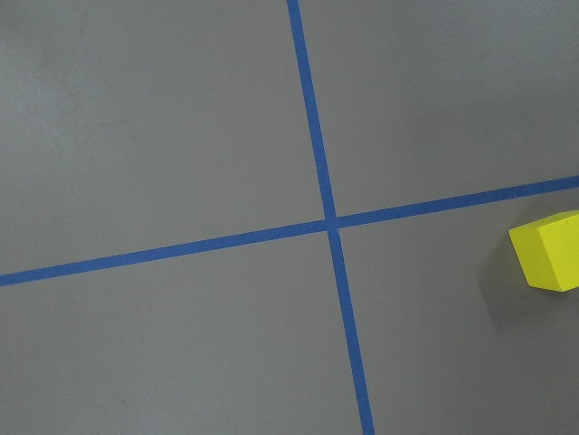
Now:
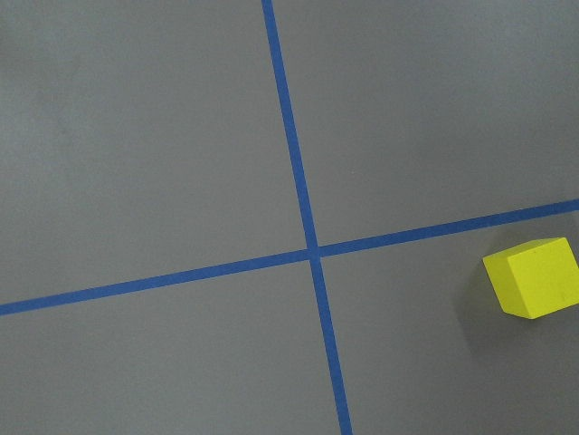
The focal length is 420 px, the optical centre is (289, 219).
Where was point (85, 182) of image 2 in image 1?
[93, 148]
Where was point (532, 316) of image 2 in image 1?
[562, 289]
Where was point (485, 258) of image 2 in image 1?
[511, 230]
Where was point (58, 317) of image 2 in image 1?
[66, 288]
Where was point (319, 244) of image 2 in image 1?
[338, 214]
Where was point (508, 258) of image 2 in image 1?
[539, 229]
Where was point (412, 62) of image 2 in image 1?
[438, 23]
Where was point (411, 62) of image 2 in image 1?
[436, 24]
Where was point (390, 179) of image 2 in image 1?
[413, 147]
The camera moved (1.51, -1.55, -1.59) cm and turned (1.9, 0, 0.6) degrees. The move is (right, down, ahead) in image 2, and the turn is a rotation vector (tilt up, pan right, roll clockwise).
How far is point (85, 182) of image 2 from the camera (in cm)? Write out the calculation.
In image 1: (93, 148)
Lens distortion: small
Corrected for the turn = (93, 148) rotated by (-1.9, 0, -0.6) degrees = (93, 164)
Disparity in y = 164 - 182 = -18 px
Pixels from centre = 164 - 219 = -55 px
Depth = (focal length * move down - pixels from centre * move ahead) / disparity = (420 * (-1.55) - (-55) * (-1.59)) / (-18) = (-651 - 87.45) / (-18) = -738.45 / (-18) = 41.0 cm
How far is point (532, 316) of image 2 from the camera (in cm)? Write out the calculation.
In image 1: (562, 289)
Lens distortion: small
Corrected for the turn = (562, 289) rotated by (-1.9, 0, -0.6) degrees = (564, 301)
Disparity in x = 564 - 532 = 32 px
Pixels from centre = 564 - 289 = 275 px
Depth = (focal length * move right - pixels from centre * move ahead) / disparity = (420 * 1.51 - 275 * (-1.59)) / 32 = (634.2 - (-437.25)) / 32 = 1071.45 / 32 = 33.5 cm
